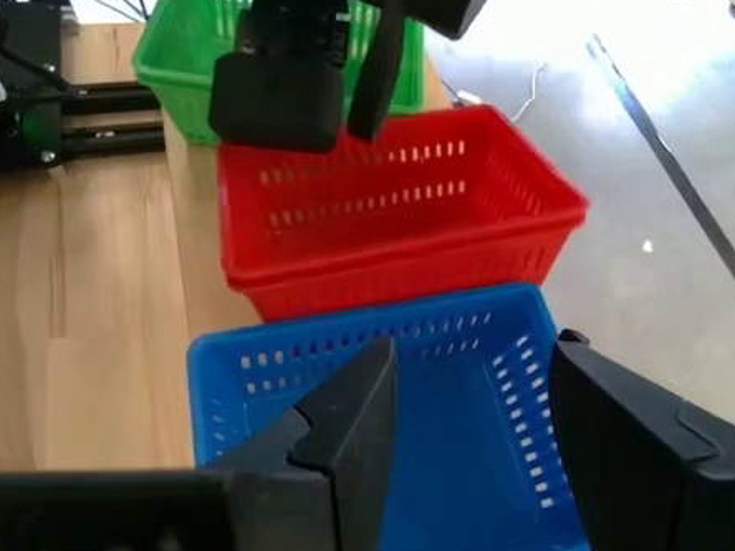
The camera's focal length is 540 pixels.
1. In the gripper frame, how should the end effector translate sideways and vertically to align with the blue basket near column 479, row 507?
right 1.3 cm, then down 14.1 cm
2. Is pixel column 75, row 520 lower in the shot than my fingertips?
yes
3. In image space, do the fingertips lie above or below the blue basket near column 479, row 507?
above
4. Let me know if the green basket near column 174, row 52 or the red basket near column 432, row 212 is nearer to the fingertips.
the red basket
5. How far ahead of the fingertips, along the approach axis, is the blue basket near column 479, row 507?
roughly 10.2 cm
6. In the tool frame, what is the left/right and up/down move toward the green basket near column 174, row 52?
left 16.9 cm, then up 6.3 cm
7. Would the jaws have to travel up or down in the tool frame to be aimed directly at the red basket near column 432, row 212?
down
